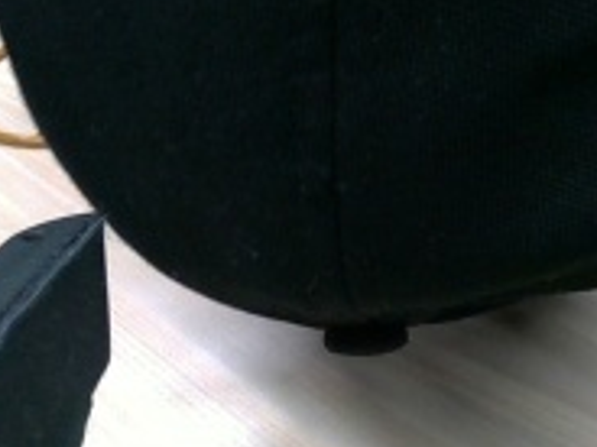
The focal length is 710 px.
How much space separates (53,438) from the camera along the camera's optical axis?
0.263 feet

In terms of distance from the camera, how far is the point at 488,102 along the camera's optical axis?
10.3cm

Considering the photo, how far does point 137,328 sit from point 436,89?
0.175 meters

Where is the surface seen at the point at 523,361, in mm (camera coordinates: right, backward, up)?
(72, -226, -44)

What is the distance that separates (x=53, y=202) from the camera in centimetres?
31.4

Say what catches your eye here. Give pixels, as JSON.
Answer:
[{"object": "crown button", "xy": [365, 338]}]

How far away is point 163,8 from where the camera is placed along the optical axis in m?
0.105

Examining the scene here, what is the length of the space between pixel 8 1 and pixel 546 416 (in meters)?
0.180

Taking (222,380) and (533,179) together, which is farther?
(222,380)

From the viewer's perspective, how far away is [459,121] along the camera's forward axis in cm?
10.4

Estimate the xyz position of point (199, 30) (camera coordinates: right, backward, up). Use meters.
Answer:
(-0.015, -0.104, 0.029)

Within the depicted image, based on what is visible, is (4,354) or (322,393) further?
(322,393)

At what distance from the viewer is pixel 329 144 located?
107 mm

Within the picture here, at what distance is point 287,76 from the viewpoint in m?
0.103

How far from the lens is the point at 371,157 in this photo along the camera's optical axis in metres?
0.107

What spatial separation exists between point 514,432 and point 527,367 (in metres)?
0.025

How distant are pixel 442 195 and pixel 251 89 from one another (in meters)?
0.034
